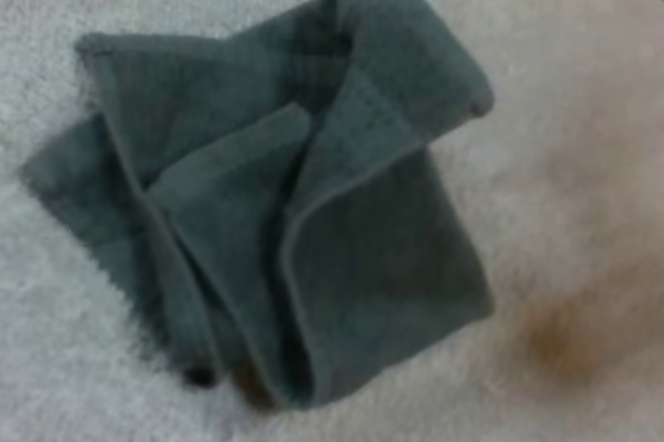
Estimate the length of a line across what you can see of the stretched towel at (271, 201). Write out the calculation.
Actual size ≈ 13.3 cm
Endpoints: (237, 35), (314, 405)
Size in pixels = √((314 - 237)² + (405 - 35)²) = 378 px
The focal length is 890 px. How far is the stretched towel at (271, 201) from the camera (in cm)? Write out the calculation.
Distance from the camera = focal length × actual size / size in pixels = 890 × 13.3 / 378 = 31.3 cm
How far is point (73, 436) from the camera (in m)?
0.246
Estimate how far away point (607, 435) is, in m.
0.378
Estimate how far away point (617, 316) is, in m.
0.405
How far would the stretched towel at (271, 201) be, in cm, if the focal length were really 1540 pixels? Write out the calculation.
Distance from the camera = focal length × actual size / size in pixels = 1540 × 13.3 / 378 = 54.2 cm
